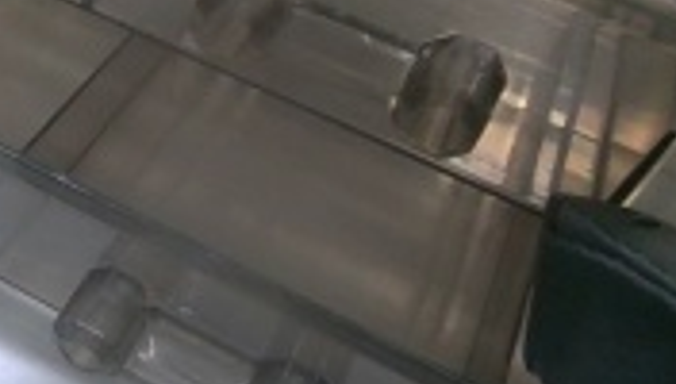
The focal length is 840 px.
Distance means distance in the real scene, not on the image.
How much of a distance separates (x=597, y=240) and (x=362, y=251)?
5.7cm

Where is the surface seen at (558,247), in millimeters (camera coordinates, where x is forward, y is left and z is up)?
(92, -22, -6)

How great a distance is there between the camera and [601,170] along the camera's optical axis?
9.0cm

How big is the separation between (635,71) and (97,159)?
8.1cm

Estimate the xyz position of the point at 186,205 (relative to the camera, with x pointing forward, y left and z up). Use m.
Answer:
(0.136, 0.025, -0.002)

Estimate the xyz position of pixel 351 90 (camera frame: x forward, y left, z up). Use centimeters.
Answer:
(9.6, -0.1, 1.1)

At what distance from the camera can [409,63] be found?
9.7 centimetres

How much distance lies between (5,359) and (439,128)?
6.9 centimetres

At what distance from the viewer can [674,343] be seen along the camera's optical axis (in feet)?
0.257

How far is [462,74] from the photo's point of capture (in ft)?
0.312

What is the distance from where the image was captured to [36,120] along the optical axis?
135 millimetres

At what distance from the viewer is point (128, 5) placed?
4.24 inches

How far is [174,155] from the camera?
0.143 m

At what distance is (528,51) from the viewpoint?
9.6 centimetres

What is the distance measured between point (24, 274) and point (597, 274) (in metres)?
0.073

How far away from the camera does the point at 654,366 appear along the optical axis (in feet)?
0.263
